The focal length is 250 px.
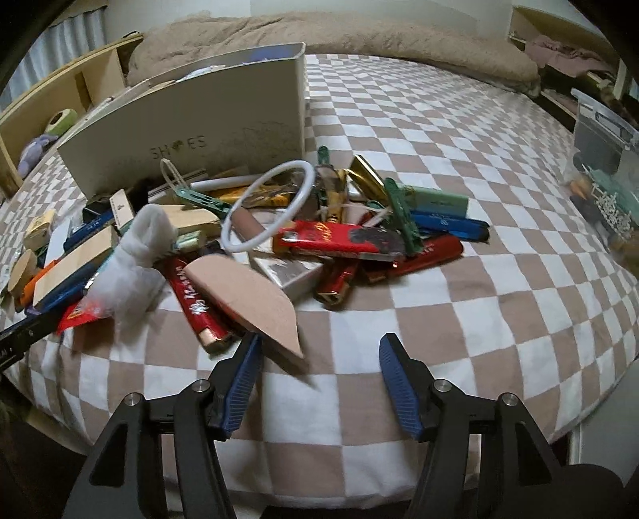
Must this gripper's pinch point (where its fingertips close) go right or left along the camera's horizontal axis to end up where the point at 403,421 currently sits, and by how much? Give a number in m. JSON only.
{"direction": "right", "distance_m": 0.030}

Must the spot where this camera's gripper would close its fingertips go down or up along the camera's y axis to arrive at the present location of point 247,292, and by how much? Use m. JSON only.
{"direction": "up", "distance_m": 0.027}

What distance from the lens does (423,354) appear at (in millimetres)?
123

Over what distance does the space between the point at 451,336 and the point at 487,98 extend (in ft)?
2.592

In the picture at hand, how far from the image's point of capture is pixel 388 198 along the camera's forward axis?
0.147 m

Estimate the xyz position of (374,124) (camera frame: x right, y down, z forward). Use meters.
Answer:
(0.073, -0.208, 0.290)

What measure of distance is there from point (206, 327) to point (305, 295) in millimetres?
61

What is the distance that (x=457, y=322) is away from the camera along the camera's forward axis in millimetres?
132

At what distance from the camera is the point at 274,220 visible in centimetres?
18.7

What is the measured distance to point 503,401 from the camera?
0.060 m

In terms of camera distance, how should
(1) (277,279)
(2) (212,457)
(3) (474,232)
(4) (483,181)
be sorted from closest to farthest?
(2) (212,457), (1) (277,279), (3) (474,232), (4) (483,181)

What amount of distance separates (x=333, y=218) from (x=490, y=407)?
0.455ft

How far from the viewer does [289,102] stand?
0.163m

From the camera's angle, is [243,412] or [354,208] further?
[354,208]

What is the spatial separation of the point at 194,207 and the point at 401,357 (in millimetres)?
185

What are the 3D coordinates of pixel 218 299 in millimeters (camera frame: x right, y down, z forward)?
(-54, 13, 120)

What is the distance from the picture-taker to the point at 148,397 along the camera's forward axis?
10.7 cm

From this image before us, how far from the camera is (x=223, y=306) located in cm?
12.2

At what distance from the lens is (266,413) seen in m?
0.108

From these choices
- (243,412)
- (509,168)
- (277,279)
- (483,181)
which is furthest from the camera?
(509,168)

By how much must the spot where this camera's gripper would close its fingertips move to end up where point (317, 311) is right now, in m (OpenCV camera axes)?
(-0.004, -0.016, 0.012)

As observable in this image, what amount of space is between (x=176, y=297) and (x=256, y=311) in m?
0.070

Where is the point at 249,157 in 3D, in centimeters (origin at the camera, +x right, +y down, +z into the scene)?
(-6.8, -11.0, 20.5)

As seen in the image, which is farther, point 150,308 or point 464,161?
point 464,161

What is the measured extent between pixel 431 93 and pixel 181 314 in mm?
634

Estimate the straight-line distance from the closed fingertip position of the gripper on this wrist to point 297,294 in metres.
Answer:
0.032

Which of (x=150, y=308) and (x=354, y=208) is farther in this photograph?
(x=354, y=208)
